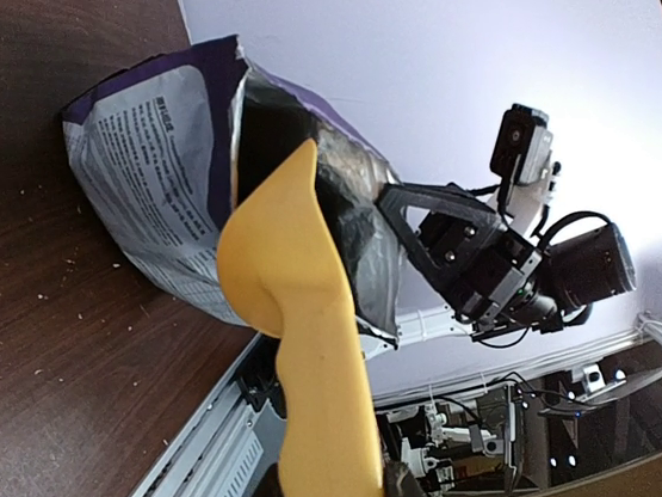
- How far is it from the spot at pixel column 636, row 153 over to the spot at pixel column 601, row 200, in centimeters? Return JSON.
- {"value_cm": 13}
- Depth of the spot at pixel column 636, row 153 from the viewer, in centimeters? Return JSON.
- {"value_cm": 62}
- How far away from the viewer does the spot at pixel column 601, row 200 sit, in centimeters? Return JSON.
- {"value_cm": 66}
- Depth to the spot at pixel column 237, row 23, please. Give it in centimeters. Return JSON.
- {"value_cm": 70}
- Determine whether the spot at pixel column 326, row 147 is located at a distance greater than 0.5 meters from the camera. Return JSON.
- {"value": false}
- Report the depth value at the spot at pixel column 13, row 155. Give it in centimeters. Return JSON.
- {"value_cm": 27}
